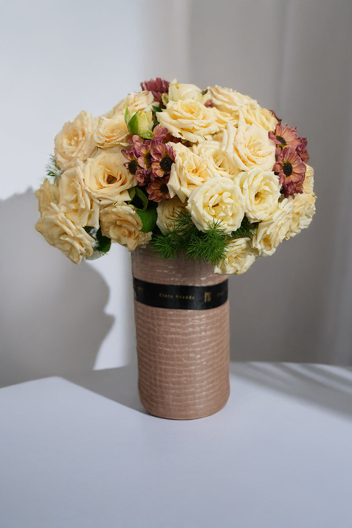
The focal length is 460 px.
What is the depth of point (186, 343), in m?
0.829
